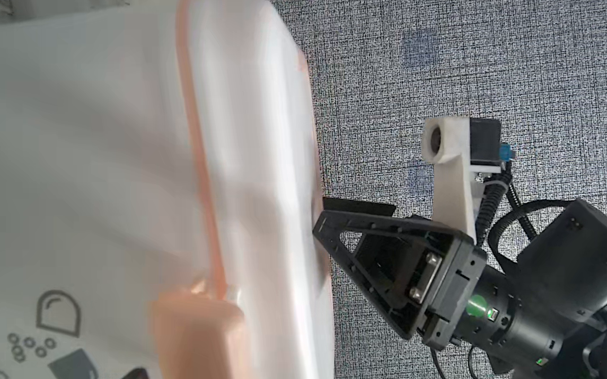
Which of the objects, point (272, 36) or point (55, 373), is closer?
point (272, 36)

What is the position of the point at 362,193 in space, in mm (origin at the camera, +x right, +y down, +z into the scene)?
(117, 8, 675)

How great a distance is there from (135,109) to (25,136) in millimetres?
38

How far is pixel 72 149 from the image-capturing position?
0.109 meters

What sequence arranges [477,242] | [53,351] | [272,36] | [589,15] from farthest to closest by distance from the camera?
[589,15] → [477,242] → [53,351] → [272,36]

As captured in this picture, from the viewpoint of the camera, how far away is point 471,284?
20.3 cm

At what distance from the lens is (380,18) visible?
67.1 cm

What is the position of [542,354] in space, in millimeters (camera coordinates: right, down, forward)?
(163, 105, 235)

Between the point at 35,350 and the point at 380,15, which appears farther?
the point at 380,15

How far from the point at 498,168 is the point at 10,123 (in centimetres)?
24.4

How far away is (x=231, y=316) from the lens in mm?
100

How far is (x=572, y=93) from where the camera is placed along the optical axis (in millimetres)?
633

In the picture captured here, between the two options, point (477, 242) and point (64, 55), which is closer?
point (64, 55)

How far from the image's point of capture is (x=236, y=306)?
104mm

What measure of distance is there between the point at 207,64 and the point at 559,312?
0.259 metres

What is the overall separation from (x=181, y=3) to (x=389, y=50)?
640 mm

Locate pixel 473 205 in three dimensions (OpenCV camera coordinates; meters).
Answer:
(0.114, 0.010, 0.231)

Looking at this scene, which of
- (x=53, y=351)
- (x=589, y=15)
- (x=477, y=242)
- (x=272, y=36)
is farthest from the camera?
(x=589, y=15)

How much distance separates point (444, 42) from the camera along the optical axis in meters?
0.658

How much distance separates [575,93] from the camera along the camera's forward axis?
0.633 metres

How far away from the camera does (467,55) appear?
653 millimetres

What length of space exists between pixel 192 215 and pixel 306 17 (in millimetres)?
662

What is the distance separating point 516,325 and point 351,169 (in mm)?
466
